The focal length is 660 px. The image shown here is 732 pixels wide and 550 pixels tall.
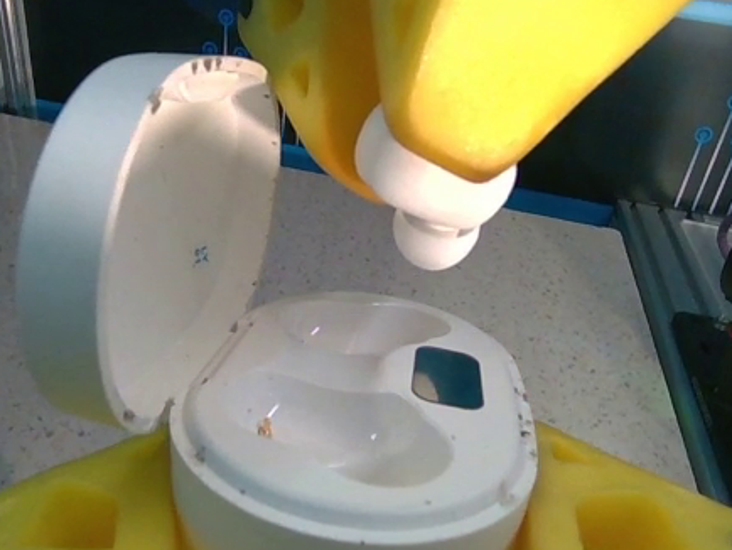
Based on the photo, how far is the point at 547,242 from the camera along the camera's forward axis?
0.627 metres

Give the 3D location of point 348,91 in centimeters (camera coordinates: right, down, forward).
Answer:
(-0.2, -2.4, 8.4)

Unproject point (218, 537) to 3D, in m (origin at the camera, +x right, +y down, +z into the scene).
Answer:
(-0.014, 0.024, 0.061)

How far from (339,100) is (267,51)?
0.021m

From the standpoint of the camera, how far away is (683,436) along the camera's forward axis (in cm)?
44.0

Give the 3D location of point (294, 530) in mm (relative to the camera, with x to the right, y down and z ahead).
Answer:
(-6, 21, 56)

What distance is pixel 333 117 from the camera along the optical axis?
83 mm

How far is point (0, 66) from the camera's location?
0.743m

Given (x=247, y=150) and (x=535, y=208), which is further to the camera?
(x=535, y=208)

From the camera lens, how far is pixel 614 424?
439 millimetres

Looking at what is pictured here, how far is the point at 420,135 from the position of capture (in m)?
0.072

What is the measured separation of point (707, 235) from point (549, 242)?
0.178 meters

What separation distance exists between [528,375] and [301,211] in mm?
265

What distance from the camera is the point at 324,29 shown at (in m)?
0.083

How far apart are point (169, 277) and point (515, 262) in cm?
53.5

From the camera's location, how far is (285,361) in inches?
3.05

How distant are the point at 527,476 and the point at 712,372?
0.480m

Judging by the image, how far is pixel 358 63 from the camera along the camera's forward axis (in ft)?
0.281

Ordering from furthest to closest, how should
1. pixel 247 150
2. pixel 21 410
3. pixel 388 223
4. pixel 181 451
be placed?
pixel 388 223
pixel 21 410
pixel 247 150
pixel 181 451

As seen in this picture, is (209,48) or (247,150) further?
(209,48)

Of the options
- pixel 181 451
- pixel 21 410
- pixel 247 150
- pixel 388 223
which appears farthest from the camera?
pixel 388 223

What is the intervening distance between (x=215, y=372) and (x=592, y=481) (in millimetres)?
42
